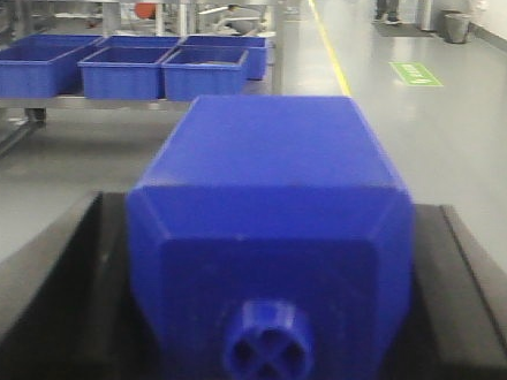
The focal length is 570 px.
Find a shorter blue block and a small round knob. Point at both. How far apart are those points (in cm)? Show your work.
Shorter blue block: at (270, 210), depth ≈ 7.9 cm
Small round knob: at (270, 348), depth ≈ 7.5 cm
Gap across the image ≈ 1.8 cm
Depth gap = 7.9 - 7.5 = 0.4 cm
Distance = √(gap across the image² + depth gap²) = √(1.8² + 0.4²) = 1.8 cm
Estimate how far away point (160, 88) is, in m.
2.409
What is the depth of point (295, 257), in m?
0.075
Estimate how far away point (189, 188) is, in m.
0.083
